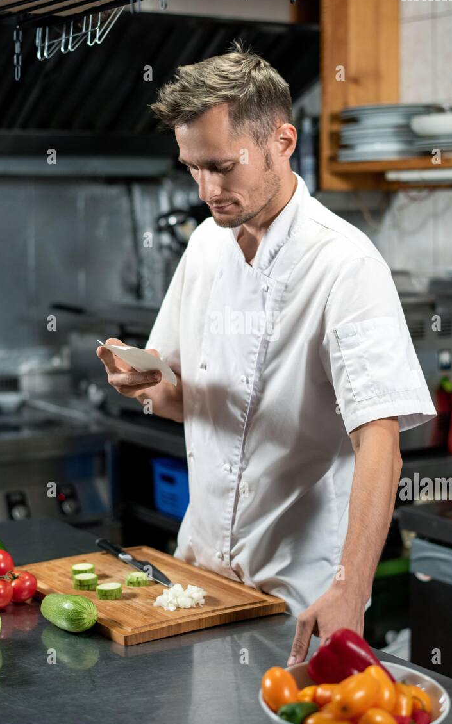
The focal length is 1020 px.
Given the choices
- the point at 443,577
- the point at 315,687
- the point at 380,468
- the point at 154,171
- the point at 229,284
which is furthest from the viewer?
the point at 154,171

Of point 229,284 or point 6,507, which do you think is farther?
point 6,507

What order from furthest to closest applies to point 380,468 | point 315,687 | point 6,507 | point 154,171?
point 154,171, point 6,507, point 380,468, point 315,687

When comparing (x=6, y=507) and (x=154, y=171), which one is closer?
(x=6, y=507)

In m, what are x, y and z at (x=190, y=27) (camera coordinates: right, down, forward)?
(-0.13, -1.19, 3.63)

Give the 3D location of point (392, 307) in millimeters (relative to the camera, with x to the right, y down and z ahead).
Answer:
(271, -88, 1660)

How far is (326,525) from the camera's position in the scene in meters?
1.82

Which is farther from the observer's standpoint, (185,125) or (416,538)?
(416,538)

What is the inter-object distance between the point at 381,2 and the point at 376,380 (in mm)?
2382

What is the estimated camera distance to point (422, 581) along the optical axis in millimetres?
2570

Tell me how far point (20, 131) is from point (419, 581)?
230 centimetres

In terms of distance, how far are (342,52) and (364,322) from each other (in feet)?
7.27

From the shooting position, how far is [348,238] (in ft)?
5.79

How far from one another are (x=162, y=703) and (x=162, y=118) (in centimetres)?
94

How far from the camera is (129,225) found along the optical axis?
4.34m

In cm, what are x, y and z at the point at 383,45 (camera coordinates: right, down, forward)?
(56, -112, 360)

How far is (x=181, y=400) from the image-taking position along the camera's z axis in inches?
81.5

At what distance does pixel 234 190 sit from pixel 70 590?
28.5 inches

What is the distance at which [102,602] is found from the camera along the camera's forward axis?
1656 mm

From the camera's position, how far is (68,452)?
3611 mm

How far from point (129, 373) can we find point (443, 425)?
1.57 m

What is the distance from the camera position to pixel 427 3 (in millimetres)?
3513

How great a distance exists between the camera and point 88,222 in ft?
14.0
